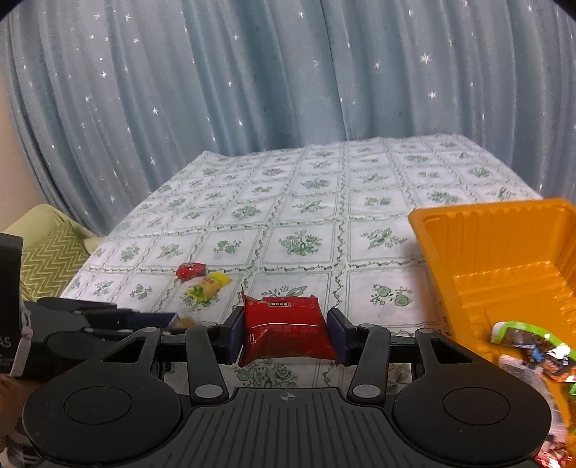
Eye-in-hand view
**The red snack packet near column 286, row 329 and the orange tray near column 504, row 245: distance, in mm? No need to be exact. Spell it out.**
Two hundred thirty-one millimetres

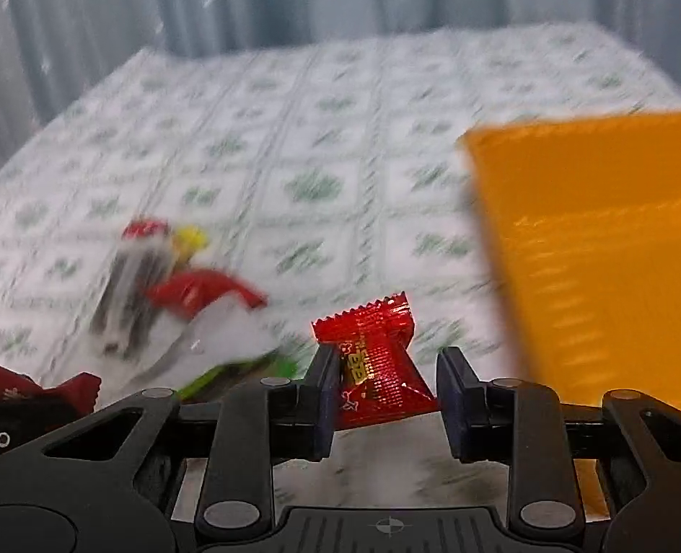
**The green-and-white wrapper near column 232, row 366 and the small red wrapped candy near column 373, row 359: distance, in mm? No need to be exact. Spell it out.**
One hundred forty-three millimetres

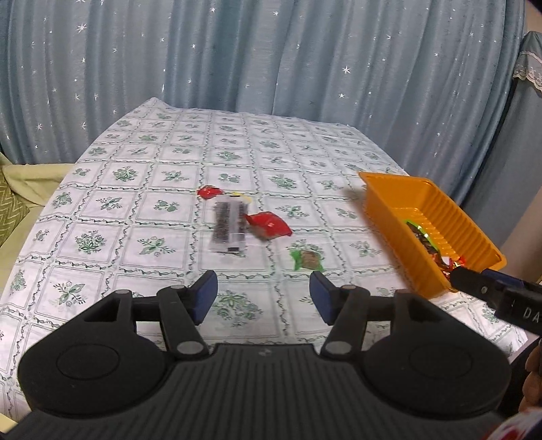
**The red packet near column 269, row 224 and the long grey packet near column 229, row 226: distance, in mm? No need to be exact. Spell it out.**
Fifty-two millimetres

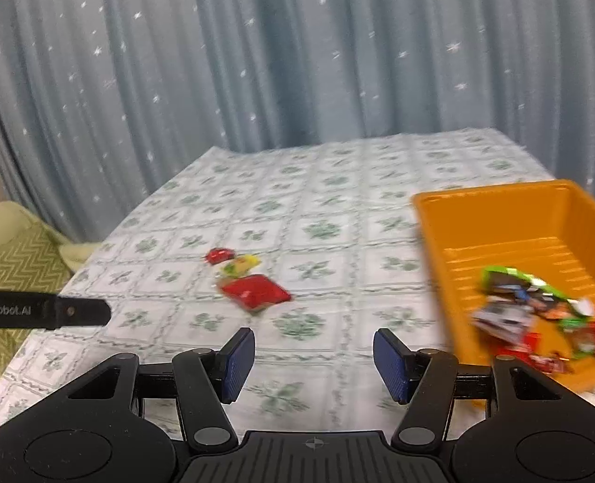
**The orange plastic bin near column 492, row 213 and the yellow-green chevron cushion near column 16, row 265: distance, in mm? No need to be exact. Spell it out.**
One thousand two hundred seventy-two millimetres

